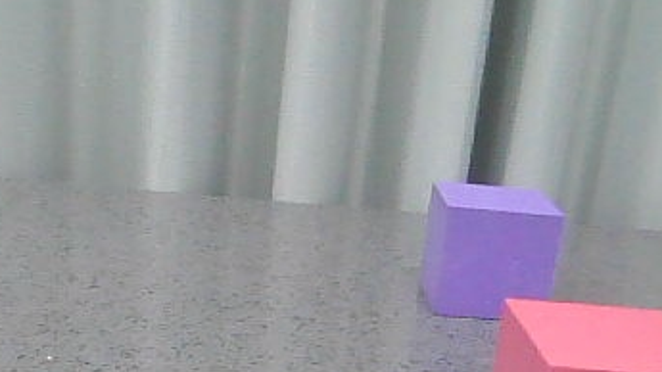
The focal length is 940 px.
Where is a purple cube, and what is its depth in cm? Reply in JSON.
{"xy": [494, 236], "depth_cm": 48.3}
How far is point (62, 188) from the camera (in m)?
0.68
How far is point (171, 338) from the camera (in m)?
0.43
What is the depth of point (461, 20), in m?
0.68
